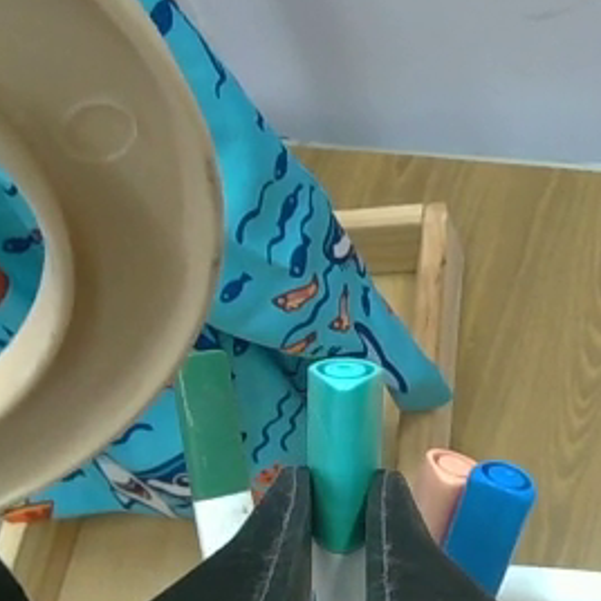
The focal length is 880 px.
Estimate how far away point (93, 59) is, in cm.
6.7
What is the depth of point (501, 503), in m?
0.15
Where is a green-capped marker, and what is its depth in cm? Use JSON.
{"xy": [344, 386], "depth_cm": 14.2}
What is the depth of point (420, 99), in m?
0.66
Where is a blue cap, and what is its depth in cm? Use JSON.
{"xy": [498, 494], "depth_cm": 15.2}
